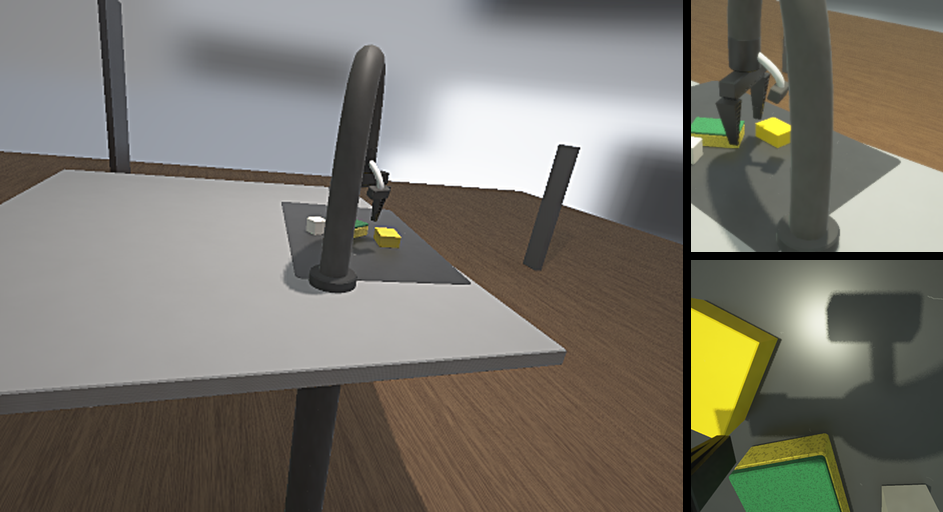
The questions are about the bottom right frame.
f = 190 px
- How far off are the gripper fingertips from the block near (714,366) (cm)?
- ~8 centimeters
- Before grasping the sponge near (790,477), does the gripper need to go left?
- yes
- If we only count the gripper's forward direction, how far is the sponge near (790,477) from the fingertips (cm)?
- ~2 centimeters
